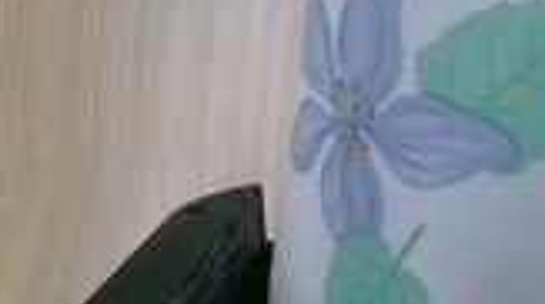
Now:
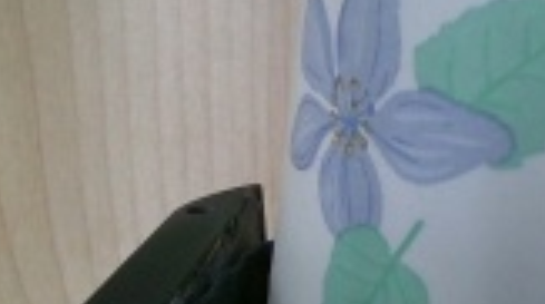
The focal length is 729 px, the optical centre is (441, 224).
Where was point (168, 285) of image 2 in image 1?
on the gripper
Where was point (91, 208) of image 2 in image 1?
[241, 153]
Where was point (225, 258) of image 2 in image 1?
on the gripper
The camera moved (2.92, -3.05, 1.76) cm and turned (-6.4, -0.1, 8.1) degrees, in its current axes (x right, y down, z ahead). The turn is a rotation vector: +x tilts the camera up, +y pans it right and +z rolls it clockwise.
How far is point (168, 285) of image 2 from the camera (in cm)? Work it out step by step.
Match in image 1: it moves with the camera, so can't triangulate
Estimated depth ≈ 6.8 cm
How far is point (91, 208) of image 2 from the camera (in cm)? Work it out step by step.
Match in image 1: (241, 153)
Lens distortion: small
Without the rotation = (241, 153) rotated by (6.4, 0.1, -8.1) degrees = (225, 99)
Shift in x = 225 − 91 = 134 px
Pixels from centre = 225 − 441 = -216 px
Depth = (focal length × move right − pixels from centre × move ahead) ÷ shift = (729 × 2.92 − (-216) × 1.76) ÷ 134 = (2128.68 − (-380.16)) ÷ 134 = 2508.84 ÷ 134 = 18.7 cm
